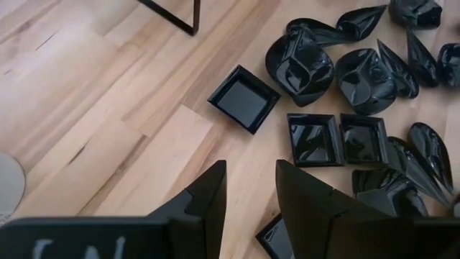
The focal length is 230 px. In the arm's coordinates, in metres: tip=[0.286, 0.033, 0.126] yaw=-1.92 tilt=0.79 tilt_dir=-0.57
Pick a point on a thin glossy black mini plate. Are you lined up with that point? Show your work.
Thin glossy black mini plate: at (245, 98)
Going straight down, the gripper lands at: (212, 205)
Error right in the picture ≈ 0.031 m
Error up in the picture ≈ 0.117 m
Picture right, in the arm's axes = (cos(yaw), sin(yaw)) = (cos(-1.92), sin(-1.92)) = (-0.342, -0.940)
Picture up, in the arm's axes = (-sin(yaw), cos(yaw)) = (0.940, -0.342)
Move = error right × picture right + error up × picture up = 0.031 × (-0.342, -0.940) + 0.117 × (0.940, -0.342) = (0.099, -0.069) m
Goal = tip + move = (0.286, 0.033) + (0.099, -0.069) = (0.385, -0.036) m
Distance to move = √(0.099² + (-0.069)²) = 0.121 m
Lined up (within 0.02 m)? 0.121 ≥ 0.02, so no
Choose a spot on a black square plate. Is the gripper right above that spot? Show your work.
Black square plate: at (361, 128)
Going straight down, the gripper lands at: (212, 205)
Error right in the picture ≈ 0.180 m
Error up in the picture ≈ 0.093 m
Picture right, in the arm's axes = (cos(yaw), sin(yaw)) = (cos(-1.92), sin(-1.92)) = (-0.342, -0.940)
Picture up, in the arm's axes = (-sin(yaw), cos(yaw)) = (0.940, -0.342)
Move = error right × picture right + error up × picture up = 0.180 × (-0.342, -0.940) + 0.093 × (0.940, -0.342) = (0.026, -0.201) m
Goal = tip + move = (0.286, 0.033) + (0.026, -0.201) = (0.312, -0.168) m
Distance to move = √(0.026² + (-0.201)²) = 0.203 m
Lined up (within 0.02 m)? 0.203 ≥ 0.02, so no
